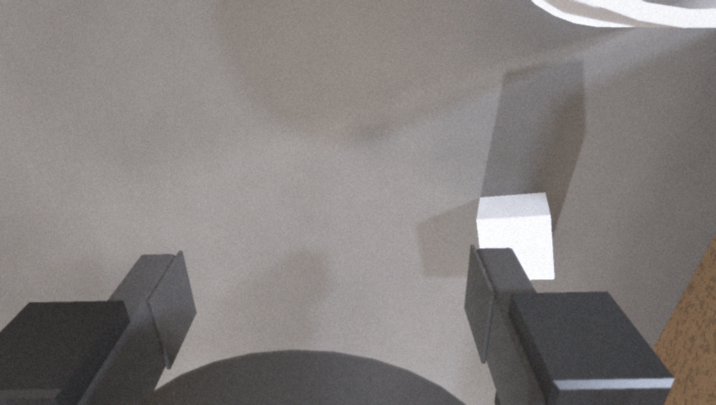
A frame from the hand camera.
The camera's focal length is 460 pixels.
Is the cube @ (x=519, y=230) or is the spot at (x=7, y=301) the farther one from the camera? spot at (x=7, y=301)
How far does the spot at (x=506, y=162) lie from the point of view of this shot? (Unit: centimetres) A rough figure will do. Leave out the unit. 19
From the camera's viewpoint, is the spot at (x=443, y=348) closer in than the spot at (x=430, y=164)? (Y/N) N
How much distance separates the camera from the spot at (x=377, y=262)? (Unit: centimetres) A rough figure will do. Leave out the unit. 22
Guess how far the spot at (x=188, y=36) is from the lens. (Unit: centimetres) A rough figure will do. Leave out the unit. 21
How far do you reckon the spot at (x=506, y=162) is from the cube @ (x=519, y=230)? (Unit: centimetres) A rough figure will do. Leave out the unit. 3
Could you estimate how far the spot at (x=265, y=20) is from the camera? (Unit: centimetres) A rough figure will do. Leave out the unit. 20
